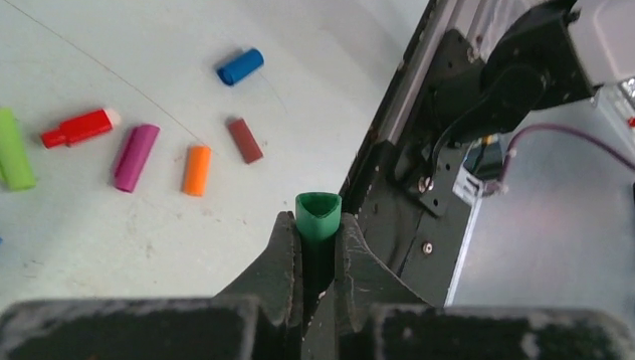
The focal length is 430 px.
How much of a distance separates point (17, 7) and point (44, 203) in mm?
109

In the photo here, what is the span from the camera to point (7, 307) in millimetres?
214

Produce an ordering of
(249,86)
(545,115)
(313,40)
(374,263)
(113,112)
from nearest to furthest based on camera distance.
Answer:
(374,263) < (113,112) < (249,86) < (313,40) < (545,115)

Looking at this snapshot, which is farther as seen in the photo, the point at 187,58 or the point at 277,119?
the point at 277,119

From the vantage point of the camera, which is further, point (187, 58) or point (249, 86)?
point (249, 86)

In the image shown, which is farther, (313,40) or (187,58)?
(313,40)

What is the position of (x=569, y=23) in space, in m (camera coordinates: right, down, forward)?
(0.166, -0.103, 0.277)

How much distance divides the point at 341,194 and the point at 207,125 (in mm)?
118

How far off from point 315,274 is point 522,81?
0.824ft

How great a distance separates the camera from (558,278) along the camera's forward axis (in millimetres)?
491

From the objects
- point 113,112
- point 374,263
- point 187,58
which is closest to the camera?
point 374,263

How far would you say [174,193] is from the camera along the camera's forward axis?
268mm

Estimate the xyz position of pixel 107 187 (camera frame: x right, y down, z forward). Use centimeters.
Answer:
(-12.0, 0.4, 24.8)

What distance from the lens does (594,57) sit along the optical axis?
274mm

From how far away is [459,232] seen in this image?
1.324ft

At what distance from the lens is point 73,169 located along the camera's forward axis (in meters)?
0.240

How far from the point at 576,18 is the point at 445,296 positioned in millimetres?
239

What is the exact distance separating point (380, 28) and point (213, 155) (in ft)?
0.691

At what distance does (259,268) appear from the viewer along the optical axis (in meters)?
0.096

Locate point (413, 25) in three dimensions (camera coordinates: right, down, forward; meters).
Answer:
(0.097, -0.155, 0.428)

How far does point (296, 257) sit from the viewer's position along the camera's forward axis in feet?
0.351

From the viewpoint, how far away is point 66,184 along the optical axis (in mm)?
237

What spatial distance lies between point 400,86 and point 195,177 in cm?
22.0
